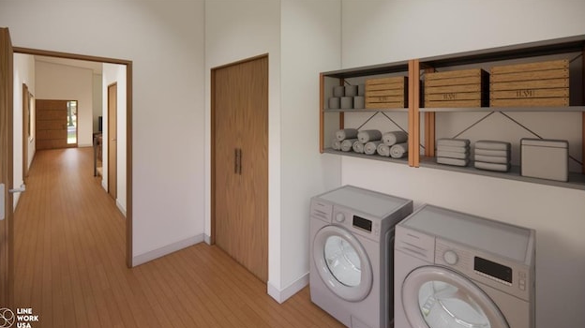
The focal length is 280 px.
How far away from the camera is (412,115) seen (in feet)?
6.46

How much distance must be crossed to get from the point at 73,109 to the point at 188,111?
1129cm

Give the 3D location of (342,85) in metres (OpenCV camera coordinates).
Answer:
(0.49, -0.76, 2.73)

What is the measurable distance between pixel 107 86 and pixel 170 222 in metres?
3.86

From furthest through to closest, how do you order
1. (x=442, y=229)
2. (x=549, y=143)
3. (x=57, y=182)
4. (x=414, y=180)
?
(x=57, y=182)
(x=414, y=180)
(x=442, y=229)
(x=549, y=143)

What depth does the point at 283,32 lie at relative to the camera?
2.23 m

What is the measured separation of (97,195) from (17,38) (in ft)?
13.0

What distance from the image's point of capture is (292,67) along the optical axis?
7.61 ft

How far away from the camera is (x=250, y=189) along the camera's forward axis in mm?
2749

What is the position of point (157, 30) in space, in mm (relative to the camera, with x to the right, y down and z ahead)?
(-1361, -1351, 2841)

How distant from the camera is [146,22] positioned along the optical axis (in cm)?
275

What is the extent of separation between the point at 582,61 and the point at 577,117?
0.31 metres

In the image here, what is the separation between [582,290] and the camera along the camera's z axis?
5.32ft

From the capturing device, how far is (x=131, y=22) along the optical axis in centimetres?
265

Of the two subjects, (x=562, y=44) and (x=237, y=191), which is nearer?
(x=562, y=44)

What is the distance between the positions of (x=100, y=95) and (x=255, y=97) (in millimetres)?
13334

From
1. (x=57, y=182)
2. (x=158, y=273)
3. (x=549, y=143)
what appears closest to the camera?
(x=549, y=143)

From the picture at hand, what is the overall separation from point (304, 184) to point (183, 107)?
1641mm

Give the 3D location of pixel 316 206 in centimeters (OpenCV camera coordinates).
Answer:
(19, 34, 222)

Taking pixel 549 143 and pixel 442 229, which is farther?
pixel 442 229

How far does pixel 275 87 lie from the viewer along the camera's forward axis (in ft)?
7.56

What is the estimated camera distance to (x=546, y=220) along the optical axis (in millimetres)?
1711

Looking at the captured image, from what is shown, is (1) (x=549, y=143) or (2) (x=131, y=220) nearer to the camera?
(1) (x=549, y=143)
